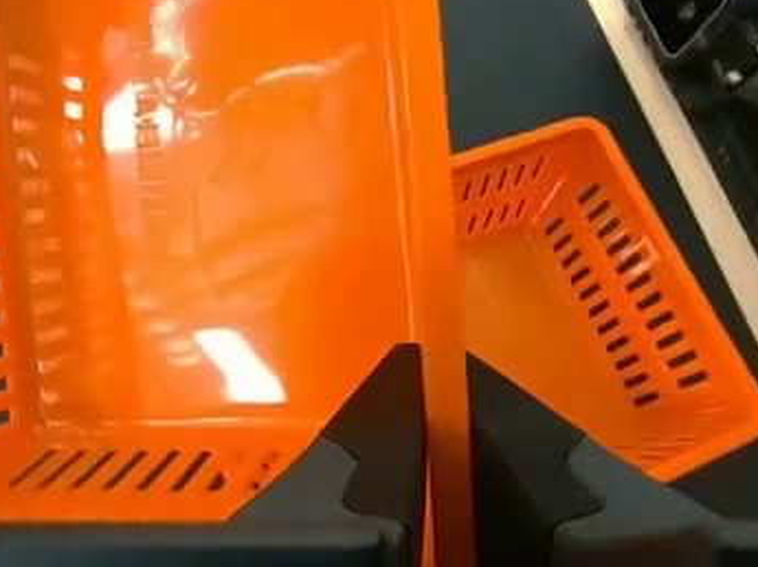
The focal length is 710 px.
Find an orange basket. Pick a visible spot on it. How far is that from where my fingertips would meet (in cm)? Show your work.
Where the fingertips would meet: at (432, 375), depth ≈ 11.0 cm
Orange basket: at (587, 310), depth ≈ 26.9 cm
Forward = object depth - fingertip depth = 26.9 - 11.0 = 15.9 cm
Right of the fingertips ≈ 7.3 cm
Down from the fingertips ≈ 0.4 cm
Total distance = √(forward² + right² + down²) = √(15.9² + 7.3² + 0.4²) = 17.5 cm
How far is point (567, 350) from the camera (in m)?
0.269
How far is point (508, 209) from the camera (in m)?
0.260
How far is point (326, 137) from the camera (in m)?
0.155
